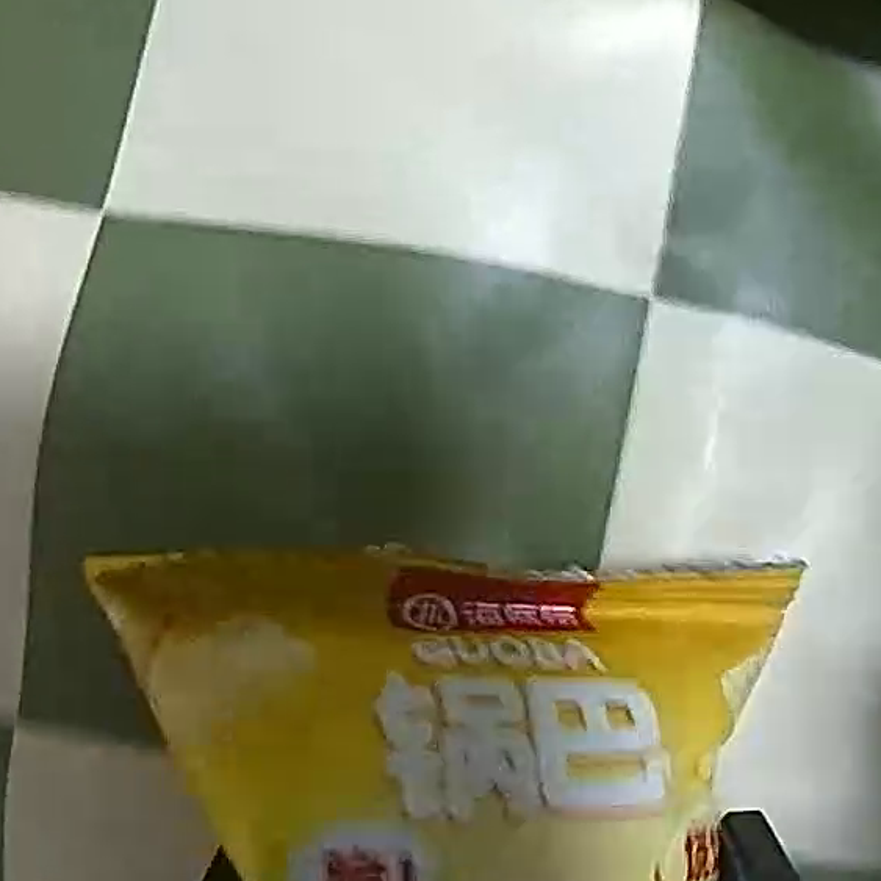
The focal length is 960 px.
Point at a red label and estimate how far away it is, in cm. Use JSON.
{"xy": [429, 601], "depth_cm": 10.8}
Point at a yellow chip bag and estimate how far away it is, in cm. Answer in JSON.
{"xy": [448, 772], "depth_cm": 9.9}
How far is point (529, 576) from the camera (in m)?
0.113
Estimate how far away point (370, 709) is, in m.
0.100
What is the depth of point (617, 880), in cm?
9.8
